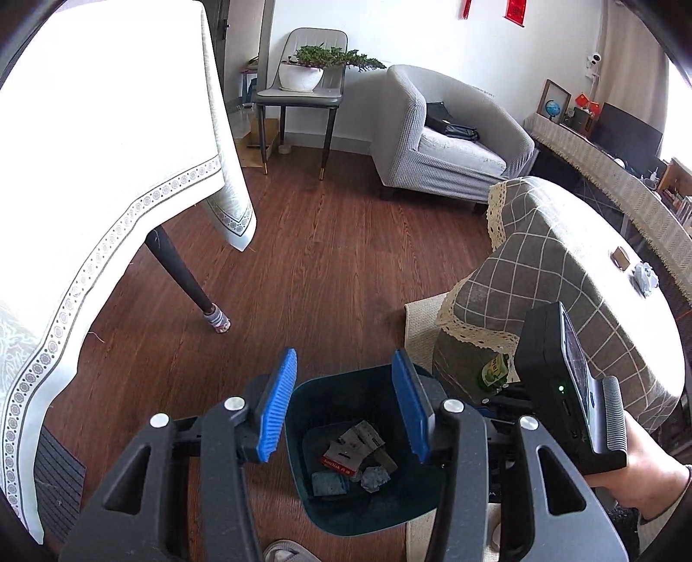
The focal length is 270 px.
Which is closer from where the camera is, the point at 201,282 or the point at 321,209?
the point at 201,282

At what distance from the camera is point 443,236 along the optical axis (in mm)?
1087

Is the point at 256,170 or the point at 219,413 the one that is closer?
the point at 219,413

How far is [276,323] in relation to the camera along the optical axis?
70.5 centimetres

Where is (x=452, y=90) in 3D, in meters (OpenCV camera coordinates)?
(0.616, -1.116, 1.112)

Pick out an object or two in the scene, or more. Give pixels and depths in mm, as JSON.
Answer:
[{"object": "armchair", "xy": [450, 143], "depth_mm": 948}, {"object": "low table", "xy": [562, 260], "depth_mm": 215}]

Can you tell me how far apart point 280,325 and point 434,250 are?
25.94 inches

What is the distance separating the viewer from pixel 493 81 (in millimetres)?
1084

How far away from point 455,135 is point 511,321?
1108 mm

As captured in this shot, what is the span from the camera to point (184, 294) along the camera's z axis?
71.6cm

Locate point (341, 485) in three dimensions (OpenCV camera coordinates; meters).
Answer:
(-0.005, 0.407, 0.433)

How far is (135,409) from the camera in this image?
18.12 inches

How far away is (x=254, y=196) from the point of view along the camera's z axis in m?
1.101

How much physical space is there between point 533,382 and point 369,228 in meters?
0.976

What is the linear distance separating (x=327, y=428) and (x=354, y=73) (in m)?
1.646

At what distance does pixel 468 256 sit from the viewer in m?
1.028

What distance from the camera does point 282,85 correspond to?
1019 millimetres

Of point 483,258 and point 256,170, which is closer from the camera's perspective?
point 483,258
